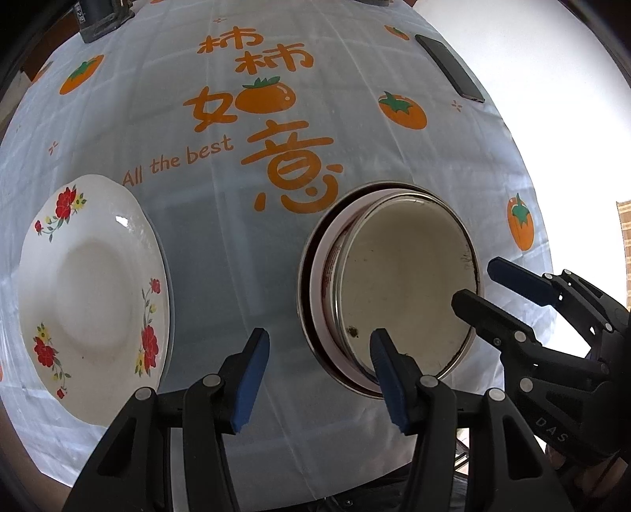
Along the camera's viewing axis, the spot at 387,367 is 9 centimetres out.
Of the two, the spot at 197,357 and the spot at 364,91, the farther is the spot at 364,91.
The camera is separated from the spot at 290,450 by 16 centimetres.
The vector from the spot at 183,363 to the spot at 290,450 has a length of 11 centimetres.
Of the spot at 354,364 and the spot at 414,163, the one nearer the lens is the spot at 354,364.
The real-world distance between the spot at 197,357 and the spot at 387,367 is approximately 14 centimetres.
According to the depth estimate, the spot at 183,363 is 15 centimetres from the camera.
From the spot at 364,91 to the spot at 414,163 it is 10 centimetres.
